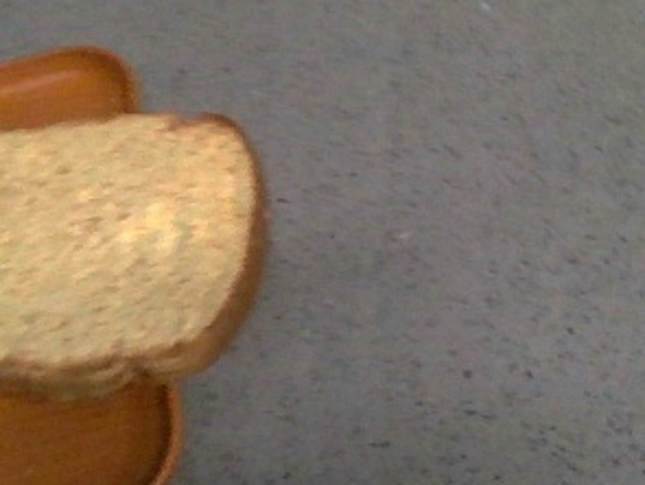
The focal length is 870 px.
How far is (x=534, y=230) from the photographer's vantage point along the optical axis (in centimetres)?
32.8

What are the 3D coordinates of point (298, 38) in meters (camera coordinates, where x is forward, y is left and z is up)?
(0.392, 0.011, 0.090)

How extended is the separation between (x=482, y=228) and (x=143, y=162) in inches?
5.07

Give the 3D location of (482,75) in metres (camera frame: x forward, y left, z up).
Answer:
(0.371, -0.065, 0.069)

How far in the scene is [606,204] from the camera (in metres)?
0.33

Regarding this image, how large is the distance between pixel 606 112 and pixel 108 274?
0.20 m

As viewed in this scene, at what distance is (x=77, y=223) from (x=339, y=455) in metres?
0.13

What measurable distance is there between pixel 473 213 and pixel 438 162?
2.7 centimetres

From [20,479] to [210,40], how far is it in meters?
0.21

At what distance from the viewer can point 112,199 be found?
321 millimetres

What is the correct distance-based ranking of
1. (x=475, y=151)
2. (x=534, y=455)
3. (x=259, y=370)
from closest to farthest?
(x=534, y=455) → (x=259, y=370) → (x=475, y=151)

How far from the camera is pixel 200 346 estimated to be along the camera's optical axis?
11.29 inches

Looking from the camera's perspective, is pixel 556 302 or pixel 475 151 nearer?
pixel 556 302

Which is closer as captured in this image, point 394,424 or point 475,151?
point 394,424

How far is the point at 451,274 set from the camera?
1.049ft

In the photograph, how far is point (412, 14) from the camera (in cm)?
39.5

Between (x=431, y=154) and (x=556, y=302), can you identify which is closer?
(x=556, y=302)

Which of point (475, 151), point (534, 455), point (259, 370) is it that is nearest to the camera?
point (534, 455)

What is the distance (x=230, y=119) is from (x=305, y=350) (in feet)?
0.38

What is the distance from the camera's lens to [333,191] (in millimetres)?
344

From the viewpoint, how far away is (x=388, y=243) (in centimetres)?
32.9

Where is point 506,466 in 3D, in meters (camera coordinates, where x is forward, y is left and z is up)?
(0.279, -0.057, -0.071)

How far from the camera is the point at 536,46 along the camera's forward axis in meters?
0.38
